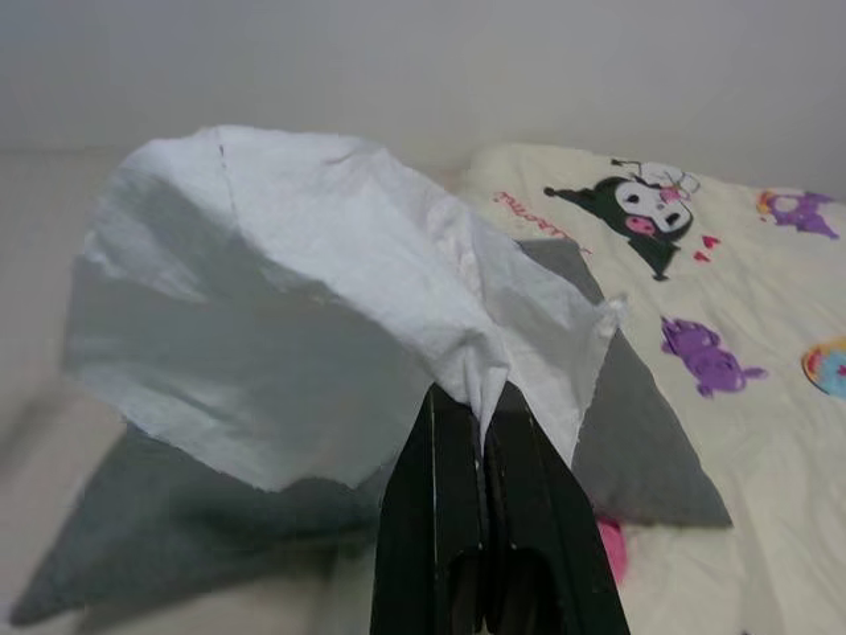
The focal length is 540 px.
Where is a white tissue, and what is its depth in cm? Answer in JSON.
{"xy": [280, 285], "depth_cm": 10.0}
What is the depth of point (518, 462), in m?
0.07
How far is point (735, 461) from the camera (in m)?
0.44
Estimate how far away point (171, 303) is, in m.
0.12
